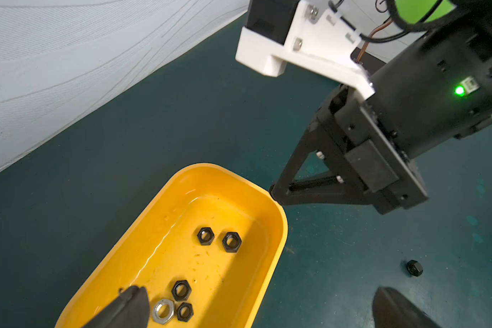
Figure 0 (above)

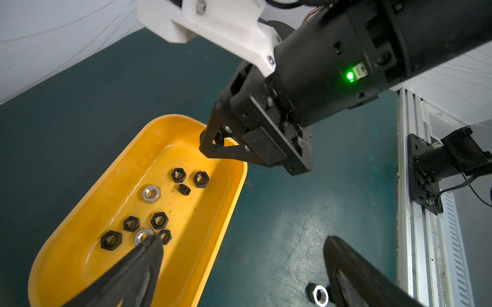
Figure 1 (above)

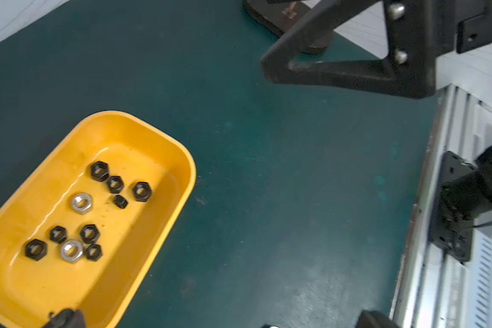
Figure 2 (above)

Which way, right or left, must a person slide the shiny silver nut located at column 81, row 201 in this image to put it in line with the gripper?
right
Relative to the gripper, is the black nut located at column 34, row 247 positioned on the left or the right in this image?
left
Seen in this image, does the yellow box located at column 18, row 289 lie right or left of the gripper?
left
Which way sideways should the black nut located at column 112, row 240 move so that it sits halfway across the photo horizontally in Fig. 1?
right
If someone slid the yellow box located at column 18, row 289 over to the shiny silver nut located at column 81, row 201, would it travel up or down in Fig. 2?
up
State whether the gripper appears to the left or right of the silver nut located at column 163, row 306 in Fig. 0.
right
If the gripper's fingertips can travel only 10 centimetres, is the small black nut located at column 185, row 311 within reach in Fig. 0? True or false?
False.
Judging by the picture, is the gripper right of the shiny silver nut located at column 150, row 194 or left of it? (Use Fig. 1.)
right
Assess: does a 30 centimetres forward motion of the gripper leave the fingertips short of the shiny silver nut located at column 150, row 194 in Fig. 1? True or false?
False.
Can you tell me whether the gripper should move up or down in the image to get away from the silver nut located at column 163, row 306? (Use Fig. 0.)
up
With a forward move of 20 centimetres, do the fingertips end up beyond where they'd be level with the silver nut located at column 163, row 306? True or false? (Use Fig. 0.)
True.
